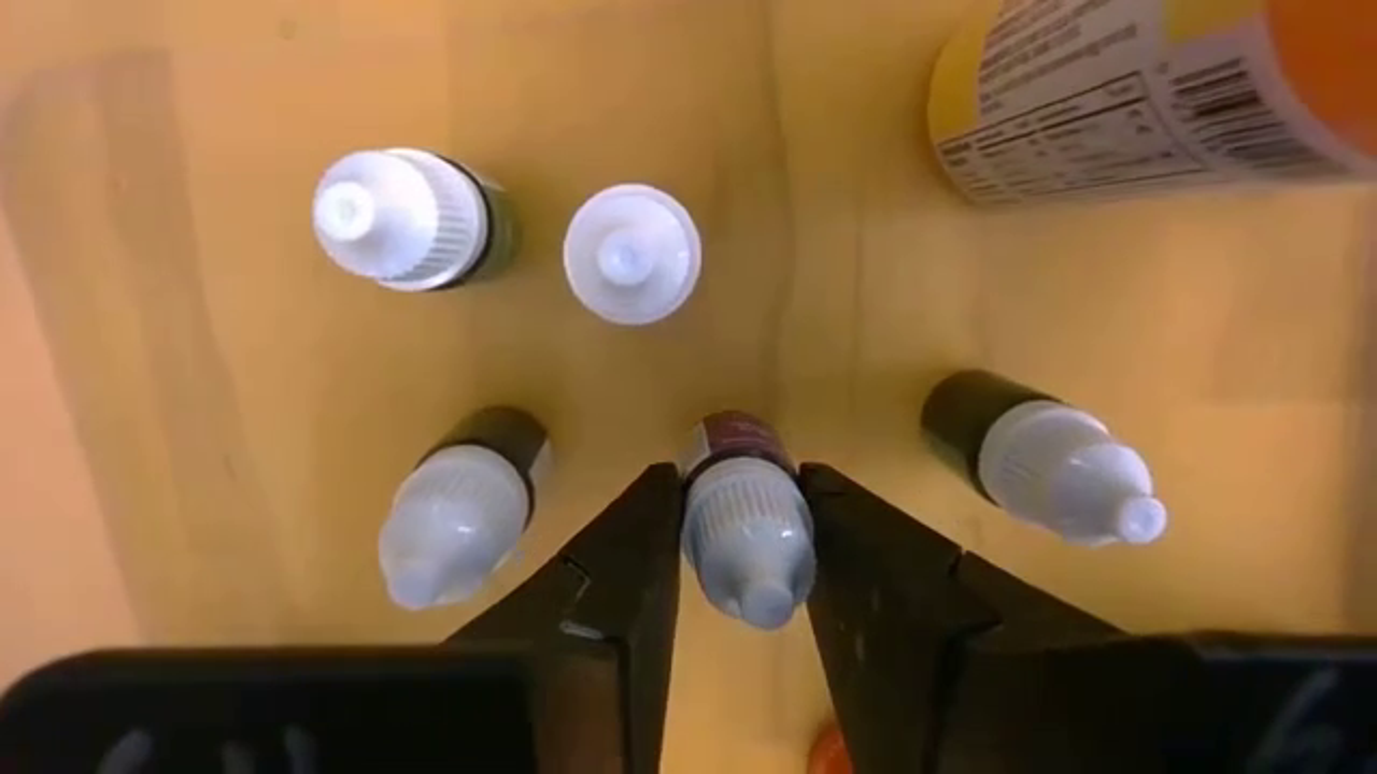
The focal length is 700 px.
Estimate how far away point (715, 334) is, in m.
0.13
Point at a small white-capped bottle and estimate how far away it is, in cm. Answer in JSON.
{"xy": [465, 495], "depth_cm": 8.8}
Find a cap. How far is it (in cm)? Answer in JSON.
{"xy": [633, 250], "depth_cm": 8.3}
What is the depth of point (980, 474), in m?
0.11
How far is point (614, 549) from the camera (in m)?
0.07
